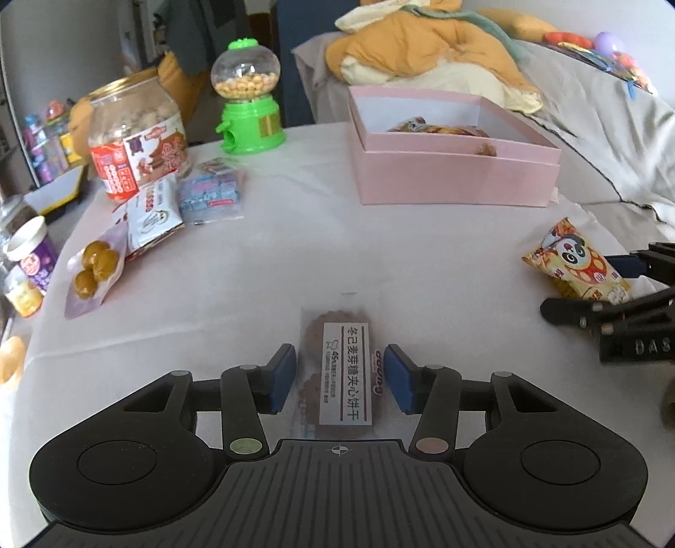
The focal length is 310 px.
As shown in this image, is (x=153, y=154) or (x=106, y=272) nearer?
(x=106, y=272)

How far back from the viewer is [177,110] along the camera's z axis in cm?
29.1

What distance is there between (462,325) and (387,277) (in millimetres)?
59

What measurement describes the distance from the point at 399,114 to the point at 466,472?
0.423m

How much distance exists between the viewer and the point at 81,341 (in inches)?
6.51

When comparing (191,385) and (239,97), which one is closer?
(191,385)

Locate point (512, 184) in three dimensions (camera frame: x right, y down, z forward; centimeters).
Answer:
(16.1, -8.8, 25.4)

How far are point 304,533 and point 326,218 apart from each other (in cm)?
23.5

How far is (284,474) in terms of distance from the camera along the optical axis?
0.052m

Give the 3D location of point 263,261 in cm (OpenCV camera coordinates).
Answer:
(-5.4, -1.2, 21.9)

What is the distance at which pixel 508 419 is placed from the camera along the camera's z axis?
6.3 centimetres

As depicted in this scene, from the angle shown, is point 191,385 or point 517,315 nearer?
point 191,385

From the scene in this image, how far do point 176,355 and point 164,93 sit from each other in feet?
0.970

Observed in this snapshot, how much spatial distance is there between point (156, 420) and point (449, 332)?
0.510 feet

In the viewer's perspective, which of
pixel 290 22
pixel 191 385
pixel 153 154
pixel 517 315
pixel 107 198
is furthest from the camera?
pixel 290 22

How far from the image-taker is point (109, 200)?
307 mm

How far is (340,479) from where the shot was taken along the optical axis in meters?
0.051

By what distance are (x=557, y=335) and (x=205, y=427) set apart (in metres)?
0.211

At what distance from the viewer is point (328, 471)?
0.053 m

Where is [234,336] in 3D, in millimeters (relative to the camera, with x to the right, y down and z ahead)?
(-61, 33, 175)

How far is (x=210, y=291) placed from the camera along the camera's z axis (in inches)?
7.84

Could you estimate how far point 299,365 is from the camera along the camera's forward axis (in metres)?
0.161

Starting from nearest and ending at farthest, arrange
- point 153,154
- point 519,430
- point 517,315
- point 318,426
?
point 519,430, point 318,426, point 517,315, point 153,154
